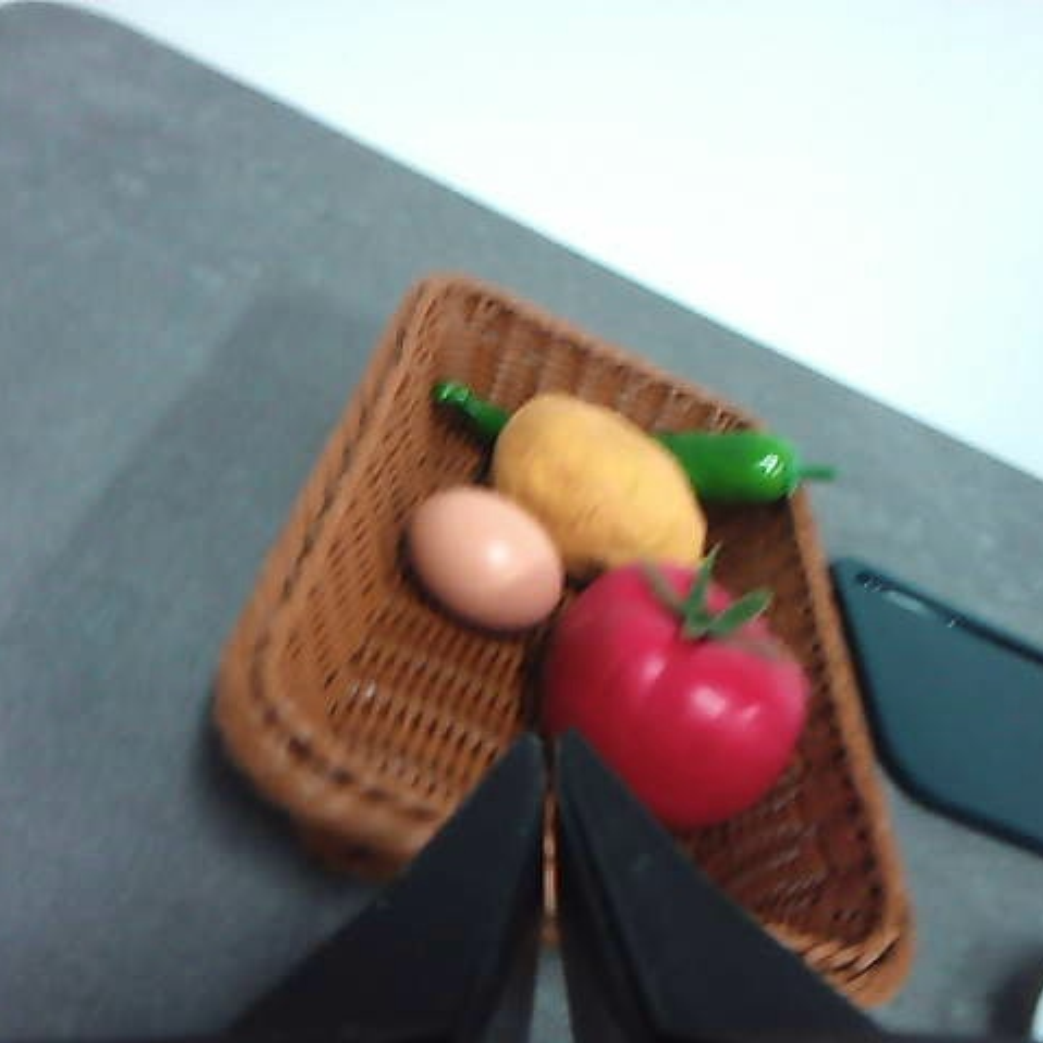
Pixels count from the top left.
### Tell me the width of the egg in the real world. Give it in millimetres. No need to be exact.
That'd be about 58 millimetres.

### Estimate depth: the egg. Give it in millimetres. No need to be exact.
333 millimetres from the camera.

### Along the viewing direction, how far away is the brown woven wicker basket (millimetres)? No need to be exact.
Depth: 307 millimetres.

